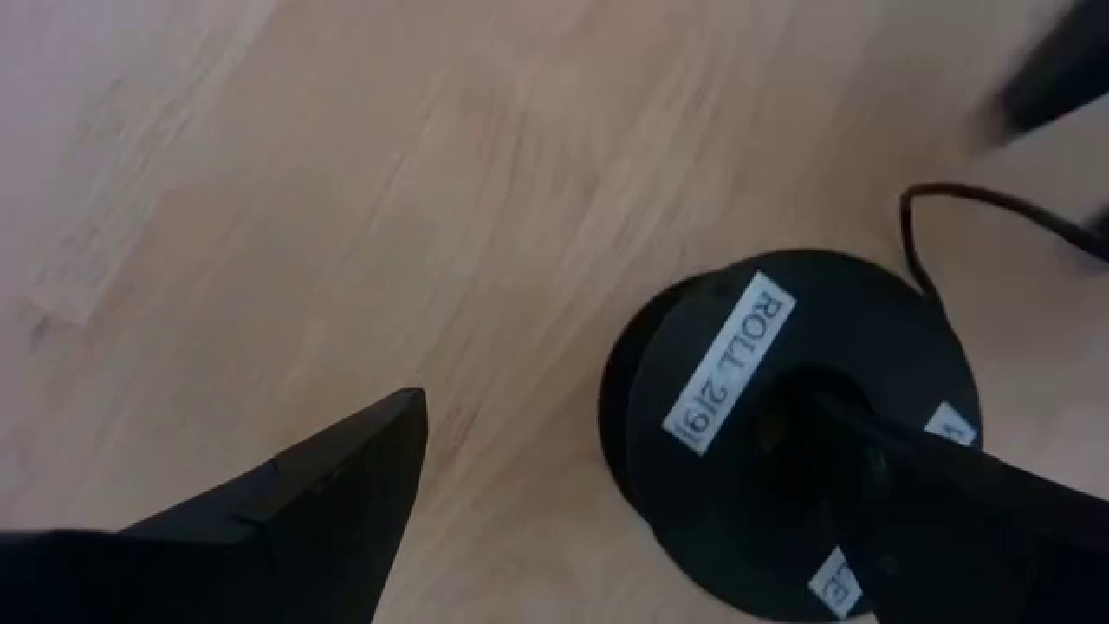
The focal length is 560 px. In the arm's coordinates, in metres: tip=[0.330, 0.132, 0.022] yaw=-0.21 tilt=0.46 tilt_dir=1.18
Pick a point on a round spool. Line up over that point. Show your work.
Round spool: at (718, 491)
Spot straight below the gripper: (610, 415)
Error right in the picture ≈ 0.017 m
Error up in the picture ≈ -0.013 m
Picture right, in the arm's axes = (cos(yaw), sin(yaw)) = (cos(-0.21), sin(-0.21)) = (0.978, -0.208)
Picture up, in the arm's axes = (-sin(yaw), cos(yaw)) = (0.208, 0.978)
Move = error right * picture right + error up * picture up = 0.017 * (0.978, -0.208) + (-0.013) * (0.208, 0.978) = (0.014, -0.016) m
Target = tip + move = (0.330, 0.132) + (0.014, -0.016) = (0.344, 0.116) m
Length of the move = sqrt(0.014^2 + (-0.016)^2) = 0.021 m
Lined up to begin with (within 0.02 m)? 0.021 >= 0.02, so no
